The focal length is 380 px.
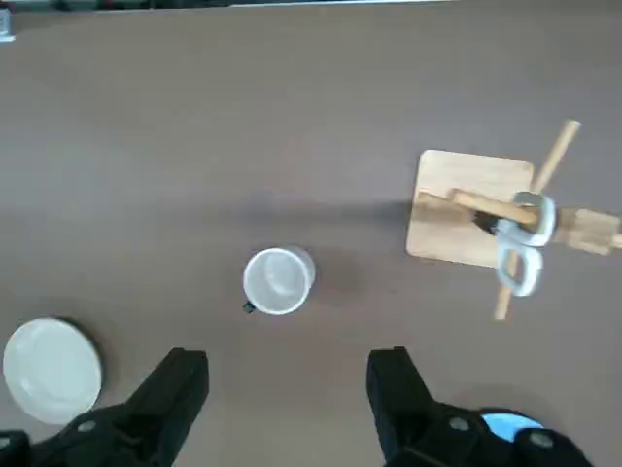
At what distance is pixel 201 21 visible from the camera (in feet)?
1.99

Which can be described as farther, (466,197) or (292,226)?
(292,226)

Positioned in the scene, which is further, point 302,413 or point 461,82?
point 302,413

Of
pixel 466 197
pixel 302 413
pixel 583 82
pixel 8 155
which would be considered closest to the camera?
pixel 466 197

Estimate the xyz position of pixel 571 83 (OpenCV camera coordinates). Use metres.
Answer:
(0.365, -0.218, 0.527)

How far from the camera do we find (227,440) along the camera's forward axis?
671mm

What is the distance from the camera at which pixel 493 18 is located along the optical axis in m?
0.54

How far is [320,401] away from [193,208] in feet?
1.28

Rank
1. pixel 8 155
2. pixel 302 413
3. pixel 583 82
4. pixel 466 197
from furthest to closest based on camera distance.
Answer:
pixel 8 155 → pixel 302 413 → pixel 583 82 → pixel 466 197

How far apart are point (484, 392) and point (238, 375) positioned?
0.41 m

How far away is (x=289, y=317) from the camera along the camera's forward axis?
0.63 m

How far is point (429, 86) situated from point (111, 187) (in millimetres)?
557

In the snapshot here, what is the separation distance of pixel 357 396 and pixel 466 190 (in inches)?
14.75

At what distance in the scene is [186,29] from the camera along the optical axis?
2.008 ft

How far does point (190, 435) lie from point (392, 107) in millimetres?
668

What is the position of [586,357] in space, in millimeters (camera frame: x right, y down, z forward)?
(409, 180, 559)

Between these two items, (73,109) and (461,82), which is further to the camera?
(73,109)

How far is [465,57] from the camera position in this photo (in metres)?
0.55

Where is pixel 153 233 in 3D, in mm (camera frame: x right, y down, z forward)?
(-281, -8, 655)

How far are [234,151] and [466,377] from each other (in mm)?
519

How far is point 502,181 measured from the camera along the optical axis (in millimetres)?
543

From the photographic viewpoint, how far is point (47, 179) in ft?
2.23

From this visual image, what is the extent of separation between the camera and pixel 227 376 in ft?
2.16
